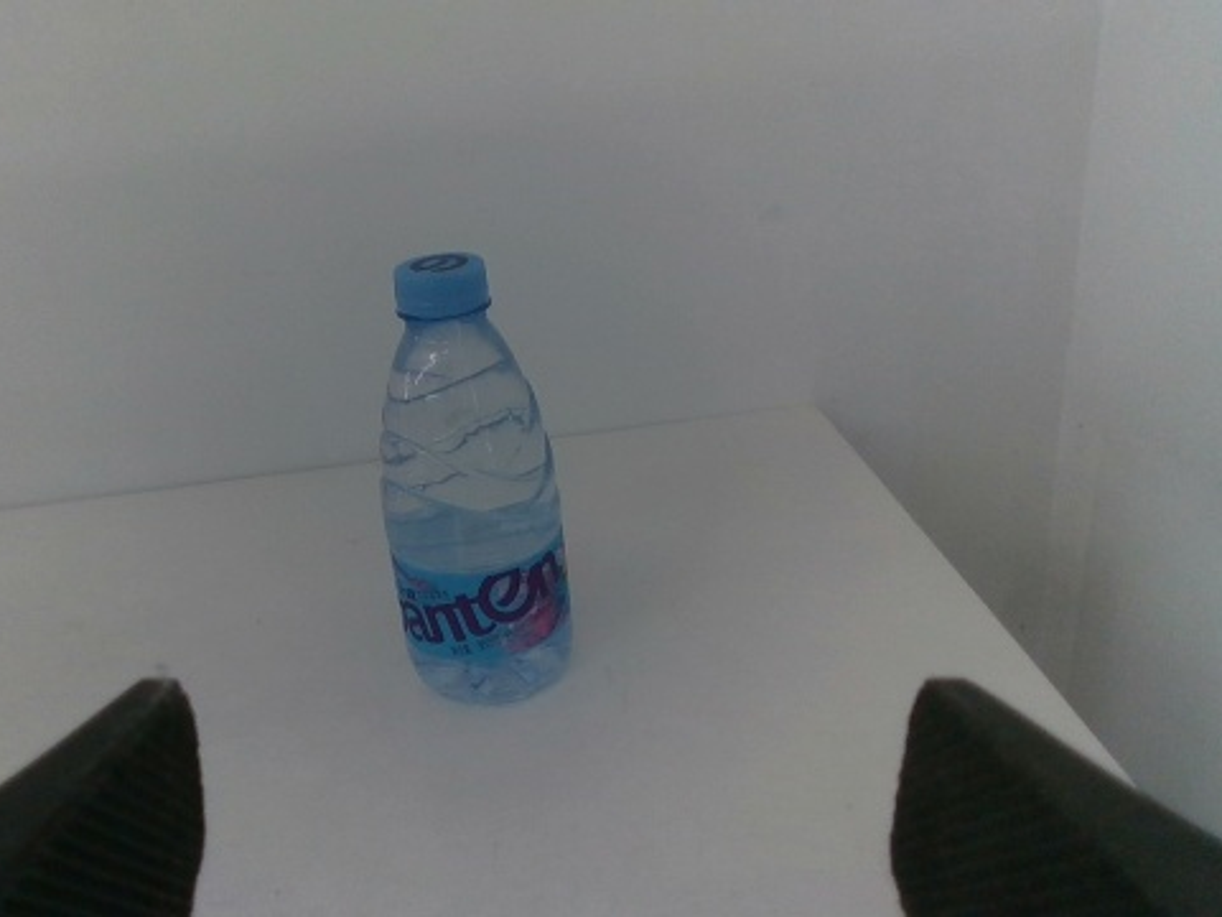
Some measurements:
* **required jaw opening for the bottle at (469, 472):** 2.4 inches.
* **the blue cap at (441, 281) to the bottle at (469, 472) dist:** 2.6 inches.
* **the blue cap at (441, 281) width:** 1.2 inches.
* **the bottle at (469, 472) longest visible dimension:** 6.5 inches.
